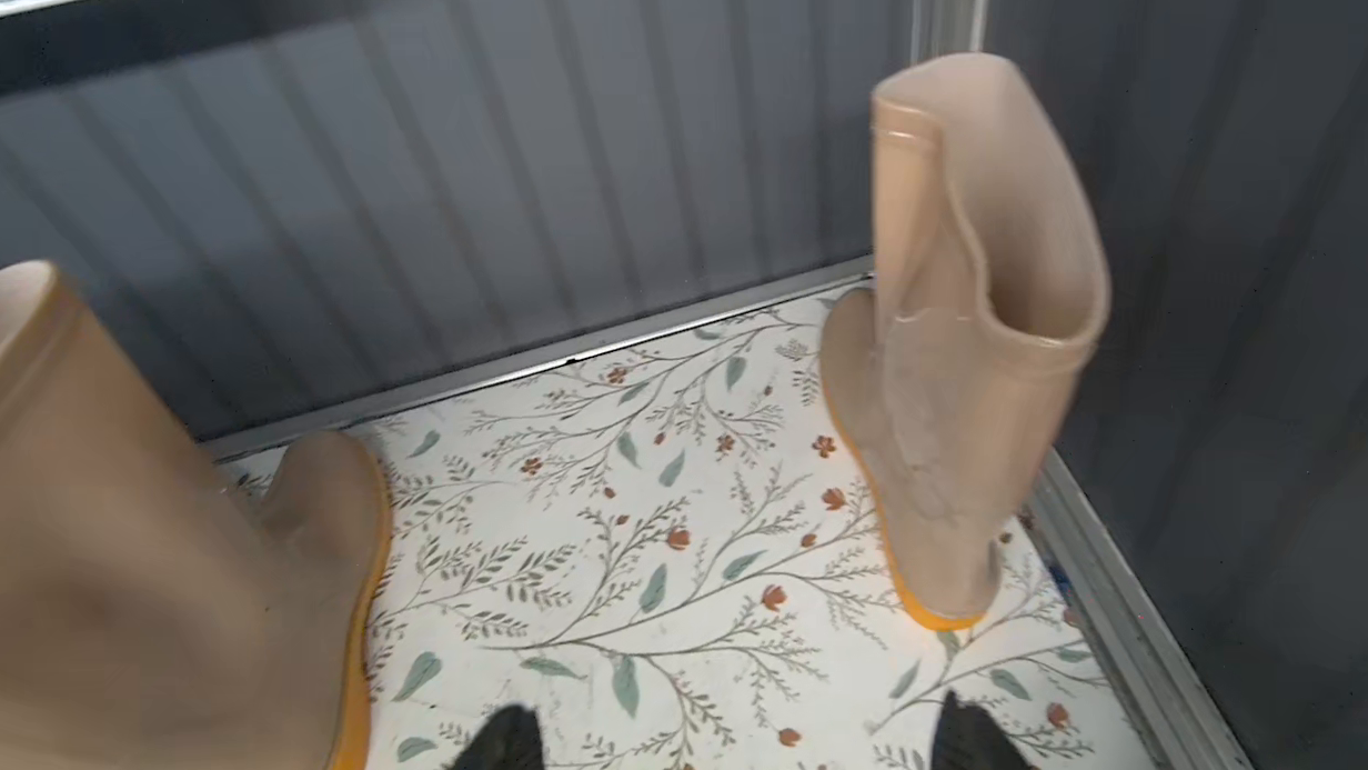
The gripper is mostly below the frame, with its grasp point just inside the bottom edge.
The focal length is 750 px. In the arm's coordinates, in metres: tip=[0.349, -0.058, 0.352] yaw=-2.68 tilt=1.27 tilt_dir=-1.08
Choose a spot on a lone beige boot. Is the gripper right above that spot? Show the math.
Lone beige boot: pixel (971, 361)
Where the gripper would land: below the image
Error right in the image ≈ 0.068 m
Error up in the image ≈ 0.150 m
Image right, in the arm's axes = (cos(yaw), sin(yaw)) = (cos(-2.68), sin(-2.68)) = (-0.895, -0.445)
Image up, in the arm's axes = (-sin(yaw), cos(yaw)) = (0.445, -0.895)
Move = error right × image right + error up × image up = 0.068 × (-0.895, -0.445) + 0.150 × (0.445, -0.895) = (0.006, -0.165) m
New position = tip + move = (0.349, -0.058) + (0.006, -0.165) = (0.355, -0.223) m
Distance to move = √(0.006² + (-0.165)²) = 0.165 m
Lined up (within 0.02 m)? 0.165 ≥ 0.02, so no
